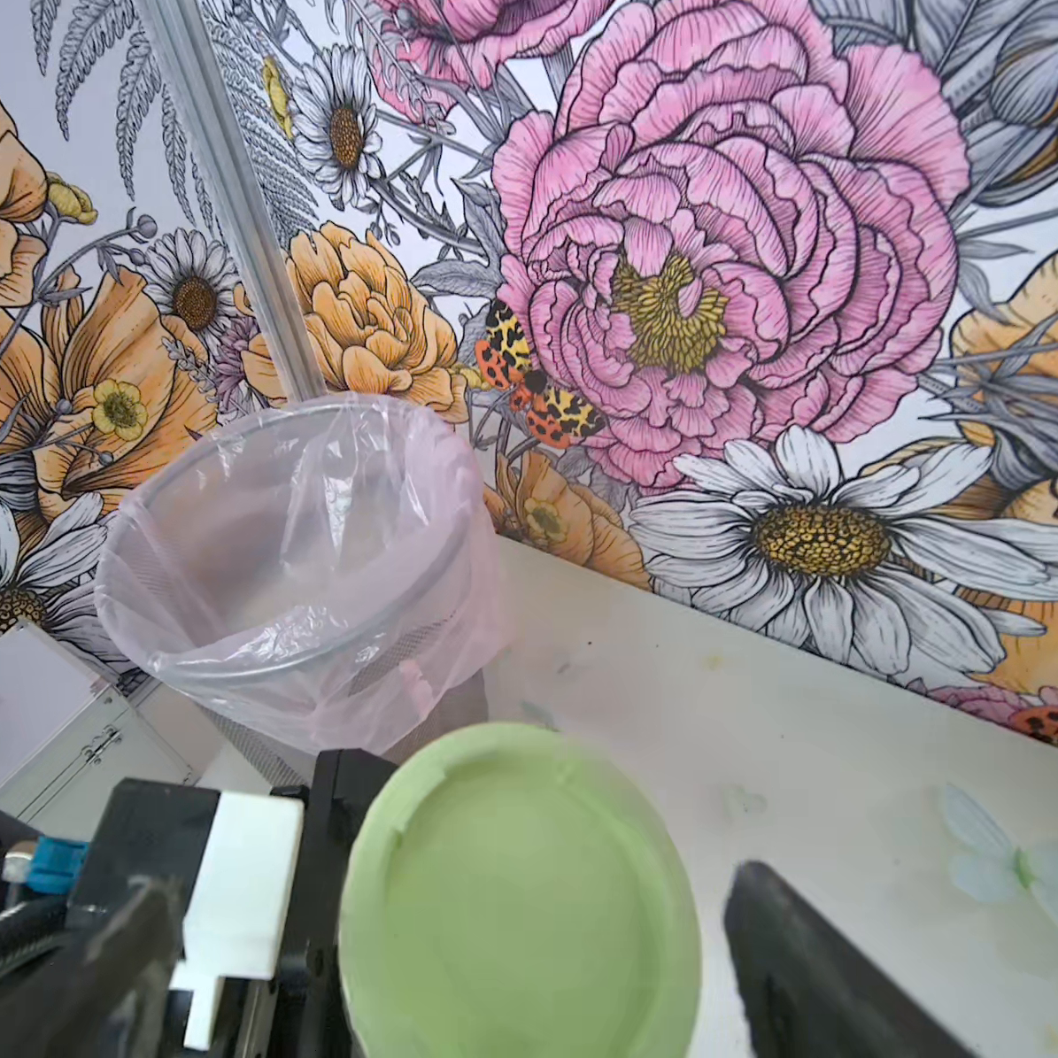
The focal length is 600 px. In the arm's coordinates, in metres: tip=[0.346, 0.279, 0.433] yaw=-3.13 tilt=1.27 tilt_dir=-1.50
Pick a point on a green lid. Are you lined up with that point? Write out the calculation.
Green lid: at (518, 922)
Going straight down, the gripper lands at: (492, 971)
Error right in the image ≈ 0.006 m
Error up in the image ≈ 0.009 m
Image right, in the arm's axes = (cos(yaw), sin(yaw)) = (cos(-3.13), sin(-3.13)) = (-1.000, -0.012)
Image up, in the arm's axes = (-sin(yaw), cos(yaw)) = (0.012, -1.000)
Move = error right × image right + error up × image up = 0.006 × (-1.000, -0.012) + 0.009 × (0.012, -1.000) = (-0.006, -0.009) m
New position = tip + move = (0.346, 0.279) + (-0.006, -0.009) = (0.340, 0.270) m
Distance to move = √((-0.006)² + (-0.009)²) = 0.011 m
Lined up (within 0.02 m)? 0.011 < 0.02, so yes
